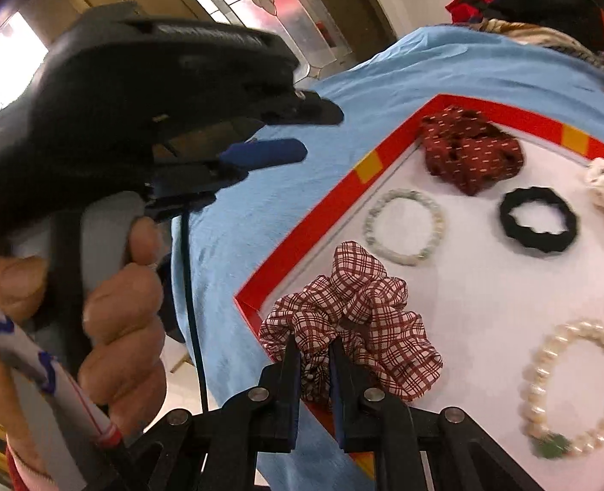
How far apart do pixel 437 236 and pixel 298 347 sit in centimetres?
10.2

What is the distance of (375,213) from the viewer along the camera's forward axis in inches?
6.97

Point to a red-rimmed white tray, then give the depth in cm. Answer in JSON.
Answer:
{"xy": [315, 219], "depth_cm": 17.7}

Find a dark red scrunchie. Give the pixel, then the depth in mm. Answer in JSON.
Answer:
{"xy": [469, 149], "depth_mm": 134}

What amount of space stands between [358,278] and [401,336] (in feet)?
0.10

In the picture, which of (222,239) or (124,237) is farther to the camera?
(222,239)

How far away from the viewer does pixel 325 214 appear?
179mm

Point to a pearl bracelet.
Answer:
(580, 386)

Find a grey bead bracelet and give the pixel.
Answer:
(405, 226)

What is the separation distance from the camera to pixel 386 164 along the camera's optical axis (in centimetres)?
19.2

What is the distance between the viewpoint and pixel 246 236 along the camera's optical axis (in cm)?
24.8

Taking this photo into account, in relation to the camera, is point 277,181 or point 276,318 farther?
point 277,181

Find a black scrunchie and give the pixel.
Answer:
(537, 226)

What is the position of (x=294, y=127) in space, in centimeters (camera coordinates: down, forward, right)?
(-17.9, 36.9, -1.2)

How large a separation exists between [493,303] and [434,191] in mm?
89

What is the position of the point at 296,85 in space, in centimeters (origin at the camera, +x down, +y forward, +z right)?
(-53.5, 76.2, -2.1)

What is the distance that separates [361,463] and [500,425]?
61 millimetres

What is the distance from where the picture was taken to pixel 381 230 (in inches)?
6.52

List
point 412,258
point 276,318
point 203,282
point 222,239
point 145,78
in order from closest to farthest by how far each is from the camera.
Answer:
1. point 145,78
2. point 276,318
3. point 412,258
4. point 203,282
5. point 222,239

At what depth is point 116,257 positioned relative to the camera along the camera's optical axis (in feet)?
0.21

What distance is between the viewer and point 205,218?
0.33 meters

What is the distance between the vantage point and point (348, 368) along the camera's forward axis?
83 mm

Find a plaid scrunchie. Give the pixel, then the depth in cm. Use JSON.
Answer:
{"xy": [358, 317], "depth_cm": 10.6}
